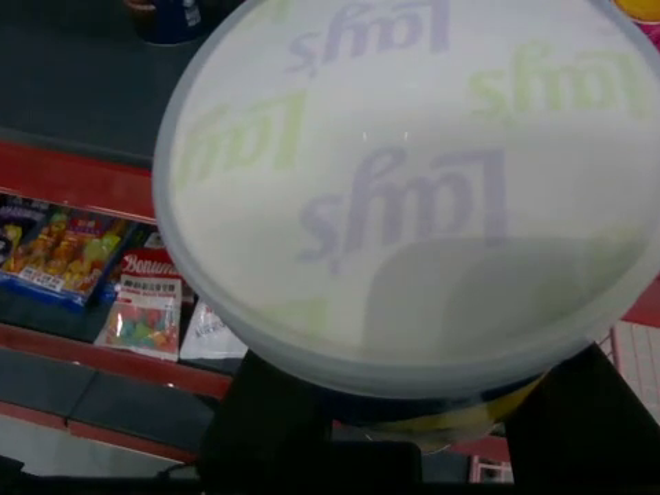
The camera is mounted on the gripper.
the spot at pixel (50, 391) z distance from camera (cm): 105.0
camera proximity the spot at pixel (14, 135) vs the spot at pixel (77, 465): spot at pixel (14, 135)
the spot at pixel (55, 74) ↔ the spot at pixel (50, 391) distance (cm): 88.1
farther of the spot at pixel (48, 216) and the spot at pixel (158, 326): spot at pixel (48, 216)
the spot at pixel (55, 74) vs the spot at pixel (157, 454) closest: spot at pixel (55, 74)
